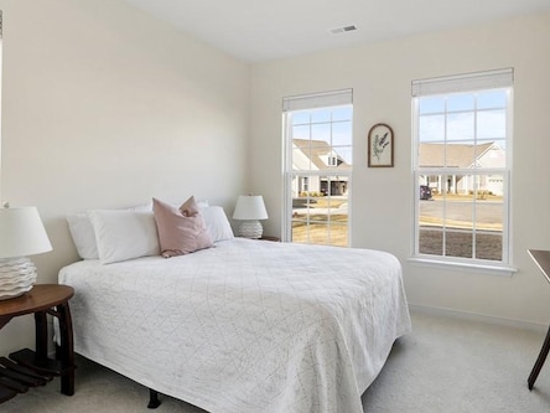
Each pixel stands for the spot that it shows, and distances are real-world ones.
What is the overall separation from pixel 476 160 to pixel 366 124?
116 centimetres

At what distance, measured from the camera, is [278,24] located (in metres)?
3.34

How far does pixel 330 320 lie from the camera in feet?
5.08

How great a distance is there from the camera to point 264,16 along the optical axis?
3.20 meters

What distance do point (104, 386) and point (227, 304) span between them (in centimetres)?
116

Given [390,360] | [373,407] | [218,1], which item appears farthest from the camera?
[218,1]

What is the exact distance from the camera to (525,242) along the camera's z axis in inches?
116

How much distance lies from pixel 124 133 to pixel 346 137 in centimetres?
223

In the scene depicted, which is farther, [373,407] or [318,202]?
[318,202]

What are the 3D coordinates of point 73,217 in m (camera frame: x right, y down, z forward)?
(-1.44, 0.08, 2.75)

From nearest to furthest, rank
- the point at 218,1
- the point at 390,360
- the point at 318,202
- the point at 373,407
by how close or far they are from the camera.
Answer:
the point at 373,407 → the point at 390,360 → the point at 218,1 → the point at 318,202

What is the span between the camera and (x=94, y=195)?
2.94 m

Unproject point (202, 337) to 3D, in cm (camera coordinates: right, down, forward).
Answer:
(-35, 66, 184)

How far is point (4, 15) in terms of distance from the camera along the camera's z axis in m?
2.43

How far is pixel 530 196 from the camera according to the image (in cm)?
291

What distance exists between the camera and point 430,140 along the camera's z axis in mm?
3435

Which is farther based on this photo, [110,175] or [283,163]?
[283,163]

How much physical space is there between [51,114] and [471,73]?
348cm

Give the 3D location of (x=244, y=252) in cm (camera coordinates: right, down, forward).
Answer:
(-22, 36, 287)

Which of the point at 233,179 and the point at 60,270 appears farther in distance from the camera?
the point at 233,179

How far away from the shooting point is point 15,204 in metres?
2.49

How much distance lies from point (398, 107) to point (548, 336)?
7.88ft

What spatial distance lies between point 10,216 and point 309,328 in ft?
5.51
